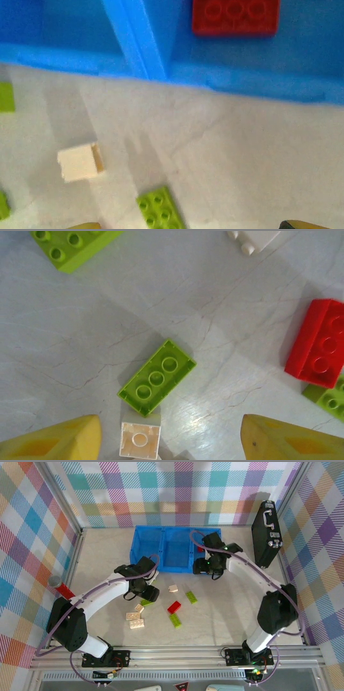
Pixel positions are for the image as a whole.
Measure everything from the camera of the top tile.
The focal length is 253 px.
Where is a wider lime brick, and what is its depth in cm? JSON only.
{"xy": [164, 219], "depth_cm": 23.1}
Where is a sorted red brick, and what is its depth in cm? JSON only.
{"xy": [235, 11], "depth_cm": 18.9}
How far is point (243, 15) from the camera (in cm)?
18.9
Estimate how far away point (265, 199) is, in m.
0.22
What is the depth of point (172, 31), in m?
0.16
